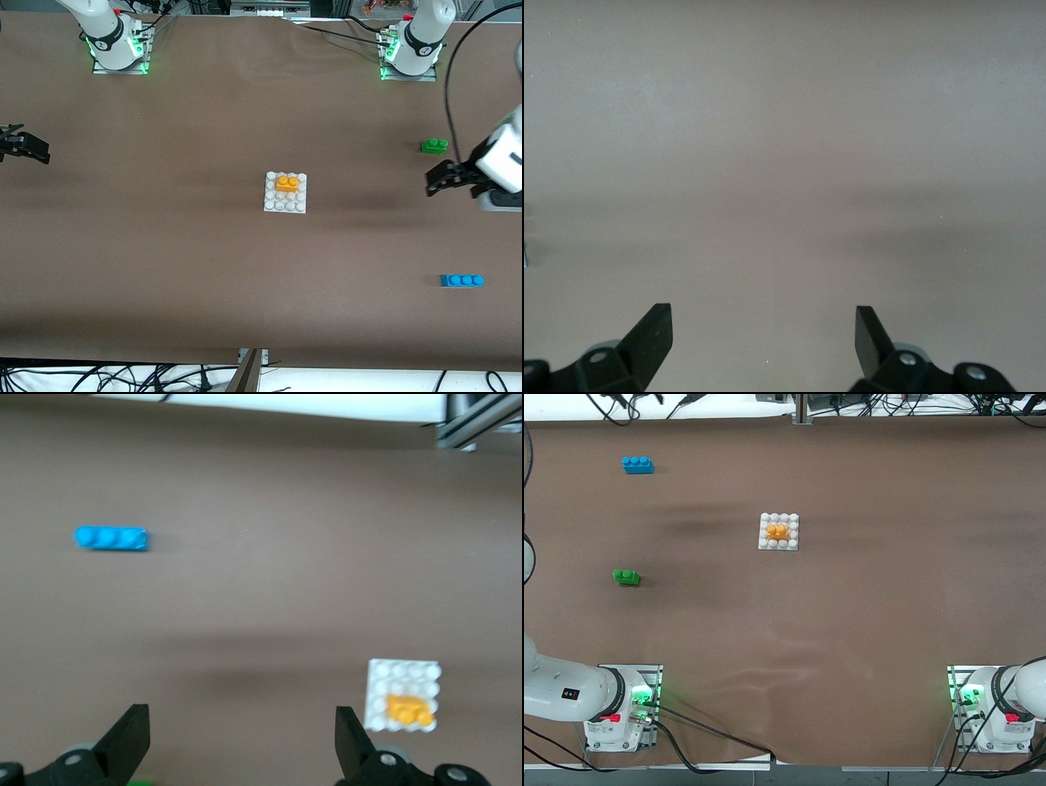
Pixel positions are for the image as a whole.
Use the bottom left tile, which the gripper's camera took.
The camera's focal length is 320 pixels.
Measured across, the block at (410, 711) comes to 5.0 cm.
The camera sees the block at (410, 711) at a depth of 53.5 cm.
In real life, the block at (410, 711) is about 7.2 cm long.
